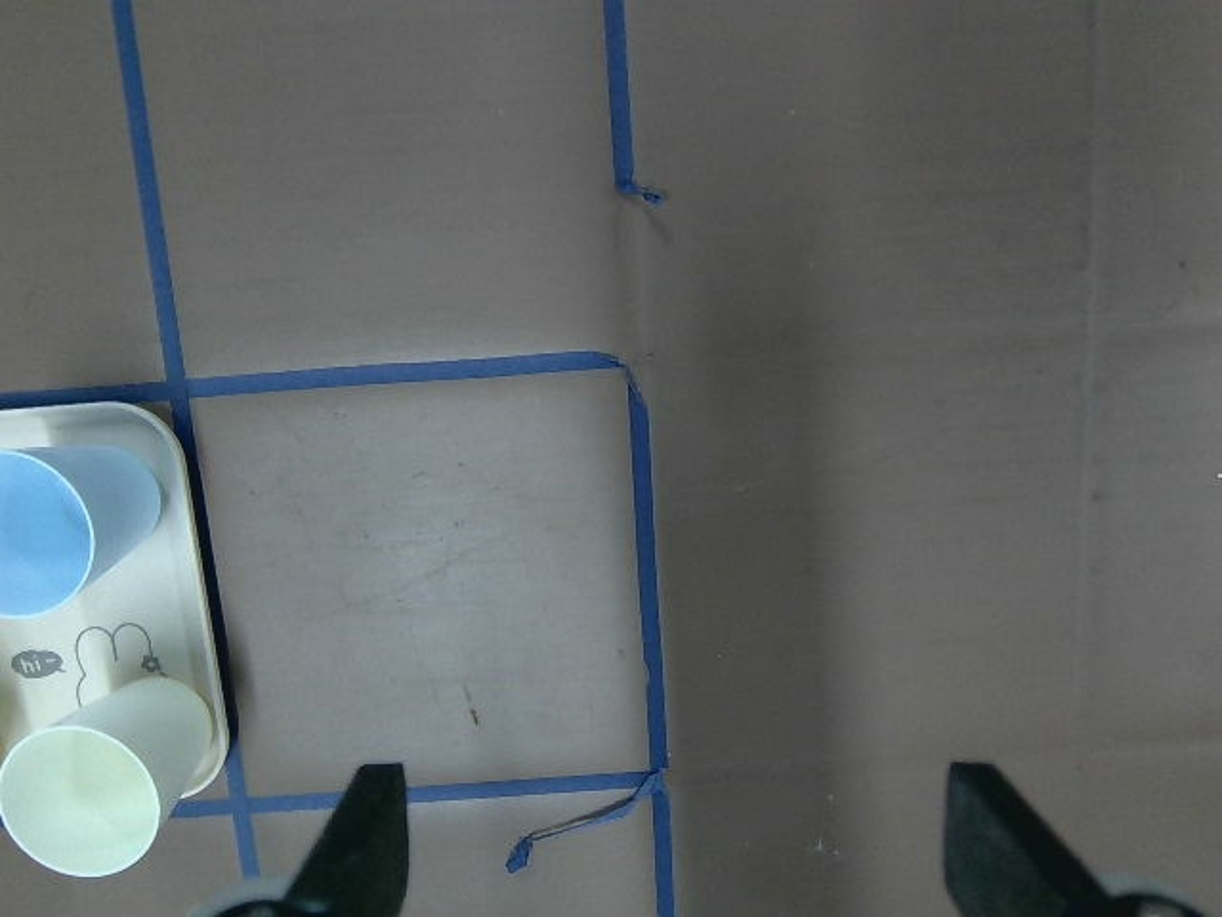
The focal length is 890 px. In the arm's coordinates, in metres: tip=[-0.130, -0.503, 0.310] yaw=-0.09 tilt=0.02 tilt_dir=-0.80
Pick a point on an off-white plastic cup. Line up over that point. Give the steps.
Off-white plastic cup: pixel (96, 782)
Where the gripper would land: (633, 494)
Offset right in the picture ≈ -0.291 m
Offset up in the picture ≈ -0.147 m
Picture right, in the arm's axes = (cos(yaw), sin(yaw)) = (cos(-0.09), sin(-0.09)) = (0.996, -0.090)
Picture up, in the arm's axes = (-sin(yaw), cos(yaw)) = (0.090, 0.996)
Move = offset right × picture right + offset up × picture up = -0.291 × (0.996, -0.090) + (-0.147) × (0.090, 0.996) = (-0.303, -0.120) m
Goal = tip + move = (-0.130, -0.503) + (-0.303, -0.120) = (-0.433, -0.623) m
Length of the move = √((-0.303)² + (-0.120)²) = 0.326 m
Lined up already (within 0.02 m)? 0.326 ≥ 0.02, so no
